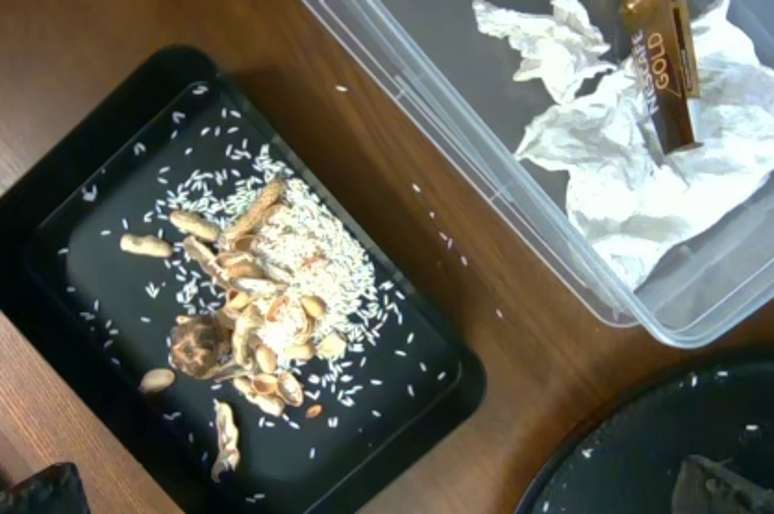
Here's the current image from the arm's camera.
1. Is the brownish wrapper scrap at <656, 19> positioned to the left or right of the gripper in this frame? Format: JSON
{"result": "right"}
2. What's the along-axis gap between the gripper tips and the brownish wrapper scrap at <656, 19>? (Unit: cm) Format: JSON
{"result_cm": 29.2}
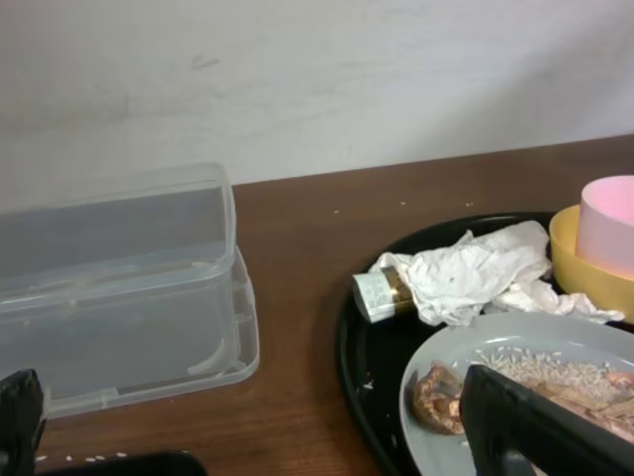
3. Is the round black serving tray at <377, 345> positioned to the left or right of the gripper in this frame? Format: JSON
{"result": "right"}
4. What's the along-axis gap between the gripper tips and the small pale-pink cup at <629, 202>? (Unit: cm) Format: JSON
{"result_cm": 22.0}
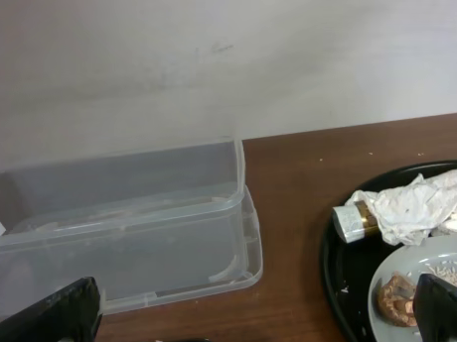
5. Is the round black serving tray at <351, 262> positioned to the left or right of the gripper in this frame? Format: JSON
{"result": "right"}
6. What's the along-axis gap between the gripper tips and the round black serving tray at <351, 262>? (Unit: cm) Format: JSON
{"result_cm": 18.3}
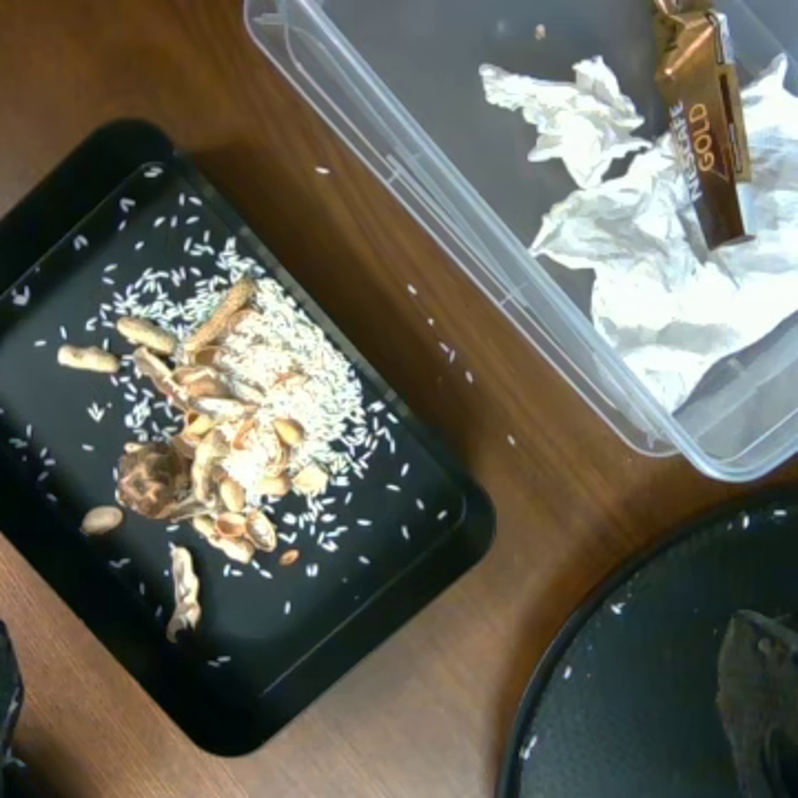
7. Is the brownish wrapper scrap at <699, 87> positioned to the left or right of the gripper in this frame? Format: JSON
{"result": "right"}
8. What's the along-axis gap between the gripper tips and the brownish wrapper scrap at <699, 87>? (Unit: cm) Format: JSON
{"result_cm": 29.2}
